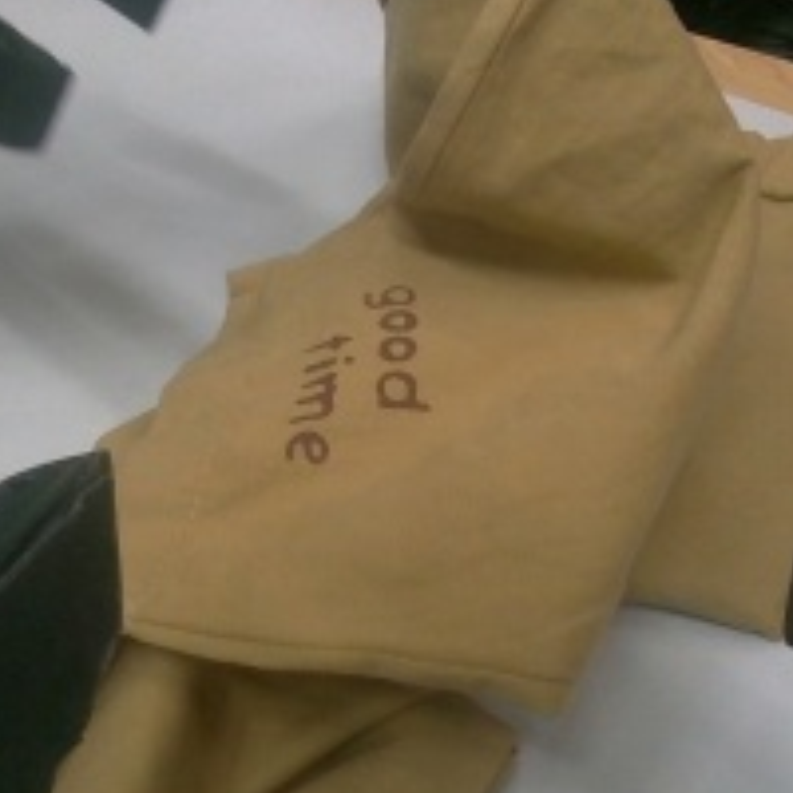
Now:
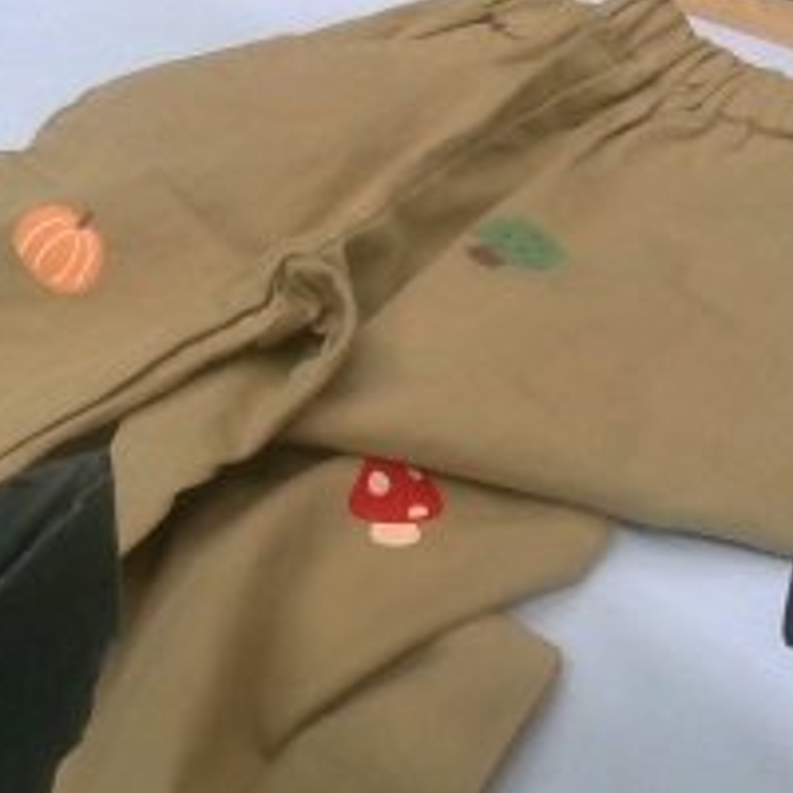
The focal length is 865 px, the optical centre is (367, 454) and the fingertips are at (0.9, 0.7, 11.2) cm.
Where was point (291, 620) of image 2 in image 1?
[236, 707]
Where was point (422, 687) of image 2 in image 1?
[372, 772]
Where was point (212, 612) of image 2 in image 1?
[149, 704]
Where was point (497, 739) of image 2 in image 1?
out of view
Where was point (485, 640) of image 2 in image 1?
[438, 720]
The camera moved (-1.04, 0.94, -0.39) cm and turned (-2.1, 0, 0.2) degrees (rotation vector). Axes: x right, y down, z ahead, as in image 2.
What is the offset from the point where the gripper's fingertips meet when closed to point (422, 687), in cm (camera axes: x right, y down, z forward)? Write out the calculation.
Same point in image 1: (372, 772)
Lens distortion: small
Without the rotation = (372, 772) rotated by (2.1, 0, -0.2) degrees = (373, 736)
Parallax in x = 373 - 422 = -49 px
Pixels from centre = 373 - 367 = 6 px
Depth = (focal length * move right - pixels from centre * move ahead) / parallax = (865 * (-1.04) - 6 * (-0.39)) / (-49) = (-899.6 - (-2.34)) / (-49) = -897.26 / (-49) = 18.3 cm
Right of the camera = (x - centre x) * depth / focal length = (422 - 367) * 18.3 / 865 = 1.2 cm
Down from the camera = (y - centre y) * depth / focal length = (687 - 454) * 18.3 / 865 = 4.9 cm
Offset = (right, down, depth) - fingertips = (1.2, 4.9, 18.3) - (0.9, 0.7, 11.2) = (0.3, 4.2, 7.1) cm
Between the fingers? no
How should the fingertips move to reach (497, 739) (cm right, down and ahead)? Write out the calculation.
Same point in image 1: out of view, so can't triangulate
Depth by eye: about 17.1 cm
Right of the camera = (x - centre x) * depth / focal length = (497 - 367) * 17.1 / 865 = 2.6 cm
Down from the camera = (y - centre y) * depth / focal length = (739 - 454) * 17.1 / 865 = 5.6 cm
Offset = (right, down, depth) - fingertips = (2.6, 5.6, 17.1) - (0.9, 0.7, 11.2) = (1.7, 4.9, 5.9) cm
Between the fingers? no
